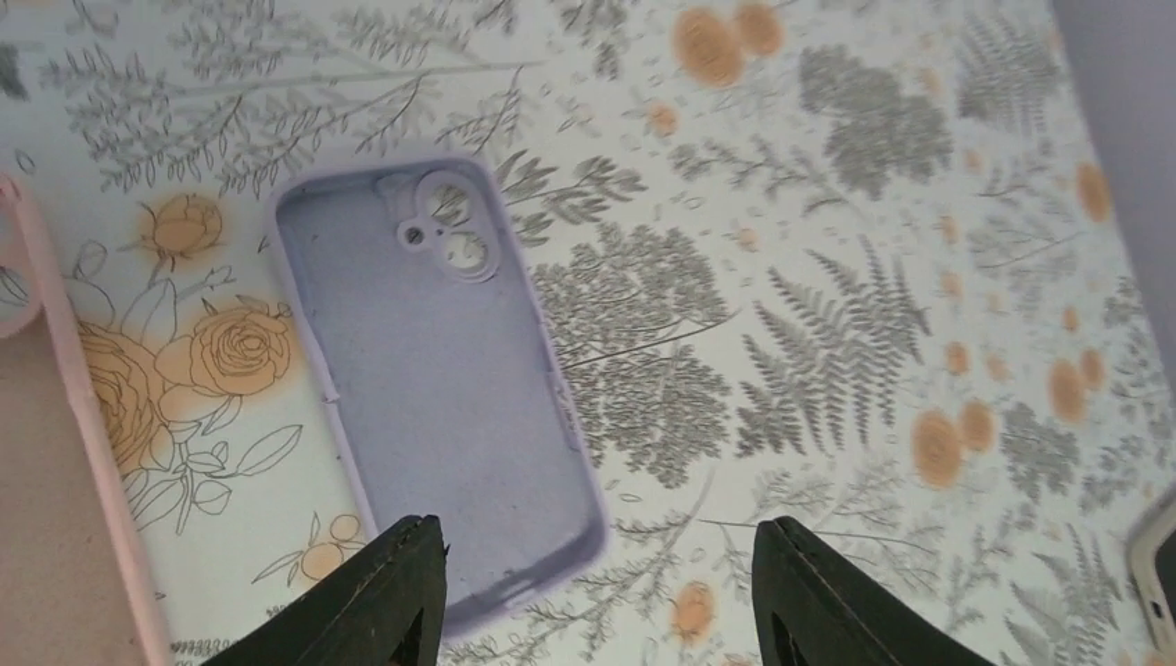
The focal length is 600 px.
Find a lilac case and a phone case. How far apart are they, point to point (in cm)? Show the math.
Lilac case: at (418, 315), depth ~ 20.3 cm
Phone case: at (79, 609), depth ~ 14.8 cm
Difference in the image plane ~ 10.2 cm
Depth difference = 20.3 - 14.8 = 5.5 cm
Total distance = sqrt(difference in the image plane**2 + depth difference**2) = sqrt(10.2**2 + 5.5**2) = 11.6 cm
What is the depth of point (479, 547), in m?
0.200
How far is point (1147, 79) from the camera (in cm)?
47.2
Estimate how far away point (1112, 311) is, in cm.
43.6
